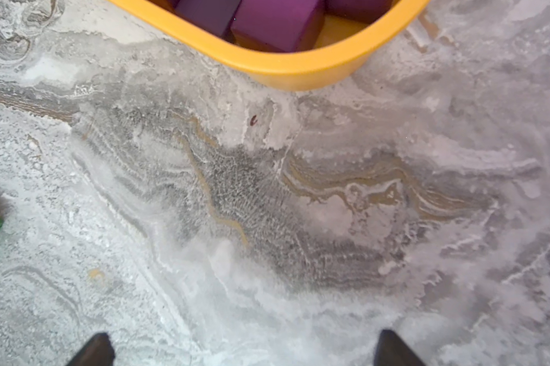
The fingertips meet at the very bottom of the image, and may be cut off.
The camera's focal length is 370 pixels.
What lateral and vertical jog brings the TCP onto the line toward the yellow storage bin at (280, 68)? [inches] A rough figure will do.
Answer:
Right by 0 inches, up by 2 inches
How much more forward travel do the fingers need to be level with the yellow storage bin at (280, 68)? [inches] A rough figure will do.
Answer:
~2 inches
